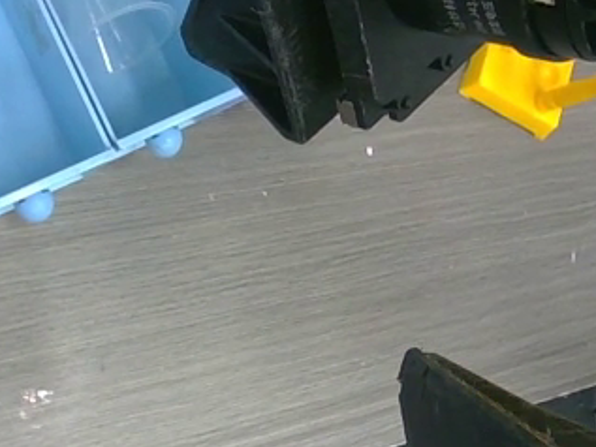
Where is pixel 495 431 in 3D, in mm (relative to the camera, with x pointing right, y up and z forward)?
(27, -29, 106)

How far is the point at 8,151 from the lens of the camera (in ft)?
1.22

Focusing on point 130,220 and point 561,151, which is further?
point 561,151

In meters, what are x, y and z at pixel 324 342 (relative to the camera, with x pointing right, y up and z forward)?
(0.015, -0.074, 0.458)

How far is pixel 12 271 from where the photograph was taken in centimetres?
37.1

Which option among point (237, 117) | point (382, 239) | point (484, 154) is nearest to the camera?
point (237, 117)

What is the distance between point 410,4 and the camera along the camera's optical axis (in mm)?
179

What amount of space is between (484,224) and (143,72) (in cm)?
25.6

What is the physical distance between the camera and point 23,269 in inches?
14.72

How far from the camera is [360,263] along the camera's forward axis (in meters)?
0.47

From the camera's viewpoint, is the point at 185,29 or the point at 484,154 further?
the point at 484,154

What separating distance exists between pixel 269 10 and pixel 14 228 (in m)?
0.24

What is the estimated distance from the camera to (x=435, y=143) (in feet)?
1.67

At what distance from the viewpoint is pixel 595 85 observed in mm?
489

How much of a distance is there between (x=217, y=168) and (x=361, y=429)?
187mm

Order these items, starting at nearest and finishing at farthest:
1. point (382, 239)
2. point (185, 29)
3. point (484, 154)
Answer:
1. point (185, 29)
2. point (382, 239)
3. point (484, 154)

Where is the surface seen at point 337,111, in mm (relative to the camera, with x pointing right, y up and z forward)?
(11, 32, 221)

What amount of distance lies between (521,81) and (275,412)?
281 millimetres

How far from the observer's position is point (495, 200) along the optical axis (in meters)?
0.53

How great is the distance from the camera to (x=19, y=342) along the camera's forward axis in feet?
1.21

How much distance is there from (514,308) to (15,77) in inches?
14.26

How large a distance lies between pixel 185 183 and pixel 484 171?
0.22m

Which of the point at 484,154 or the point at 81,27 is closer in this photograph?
the point at 81,27
